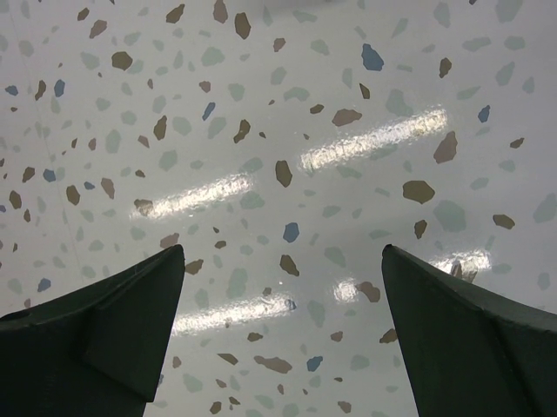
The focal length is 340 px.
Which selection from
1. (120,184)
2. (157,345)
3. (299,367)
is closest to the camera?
(157,345)

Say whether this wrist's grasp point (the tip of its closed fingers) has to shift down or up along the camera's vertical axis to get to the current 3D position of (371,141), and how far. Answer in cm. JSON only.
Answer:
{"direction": "up", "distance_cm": 7.0}

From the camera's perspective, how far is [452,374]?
0.088 metres

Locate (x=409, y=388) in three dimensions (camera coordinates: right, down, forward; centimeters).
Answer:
(9.0, 12.8, 24.7)

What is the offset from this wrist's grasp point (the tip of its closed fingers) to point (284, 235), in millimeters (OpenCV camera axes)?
(0, -1, 115)

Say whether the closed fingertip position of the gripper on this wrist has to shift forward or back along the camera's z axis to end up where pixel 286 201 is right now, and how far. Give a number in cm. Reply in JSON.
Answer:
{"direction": "forward", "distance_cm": 11.2}

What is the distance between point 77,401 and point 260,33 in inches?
10.16

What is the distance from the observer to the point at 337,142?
0.818ft

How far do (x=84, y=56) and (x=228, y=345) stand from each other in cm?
28.2

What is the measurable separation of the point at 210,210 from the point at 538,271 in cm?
23.7

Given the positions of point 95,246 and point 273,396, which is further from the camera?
point 95,246

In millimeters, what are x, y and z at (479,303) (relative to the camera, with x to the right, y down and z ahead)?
(48, 22, 83)

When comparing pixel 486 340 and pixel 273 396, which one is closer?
pixel 486 340

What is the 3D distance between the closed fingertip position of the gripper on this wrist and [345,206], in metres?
0.114

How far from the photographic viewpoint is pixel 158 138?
28.7cm

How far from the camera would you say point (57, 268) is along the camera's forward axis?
0.324 m

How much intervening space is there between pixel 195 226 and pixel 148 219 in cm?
4.5

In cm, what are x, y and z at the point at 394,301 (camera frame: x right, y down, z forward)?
(4.3, 3.4, 13.3)

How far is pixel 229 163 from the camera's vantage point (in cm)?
27.2

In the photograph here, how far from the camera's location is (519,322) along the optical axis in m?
0.066

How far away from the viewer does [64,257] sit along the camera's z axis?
321 millimetres

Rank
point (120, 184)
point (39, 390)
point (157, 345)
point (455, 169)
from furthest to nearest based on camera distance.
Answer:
point (120, 184) > point (455, 169) > point (157, 345) > point (39, 390)

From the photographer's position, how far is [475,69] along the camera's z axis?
22.3 cm

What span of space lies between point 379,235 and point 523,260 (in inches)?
3.67

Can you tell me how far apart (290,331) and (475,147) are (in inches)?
7.42

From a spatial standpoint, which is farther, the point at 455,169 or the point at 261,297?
the point at 261,297

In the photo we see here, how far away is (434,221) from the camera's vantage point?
0.236m
